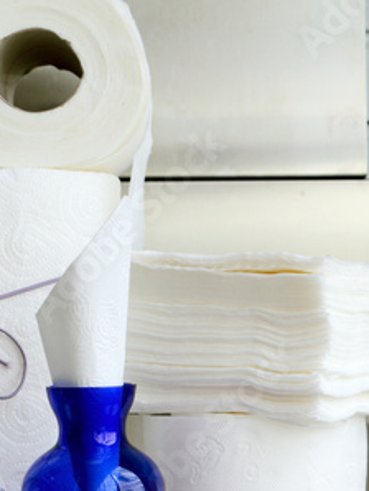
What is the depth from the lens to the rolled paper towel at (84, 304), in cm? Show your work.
Opposite edges: (123, 197), (110, 387)
Physical size parallel to the image plane ~ 11.4 cm
Apparent size = sqrt((123 - 110)**2 + (387 - 197)**2) = 190 px
Focal length ~ 910 px
Depth = focal length * physical size / apparent size = 910 * 11.4 / 190 = 54.6 cm
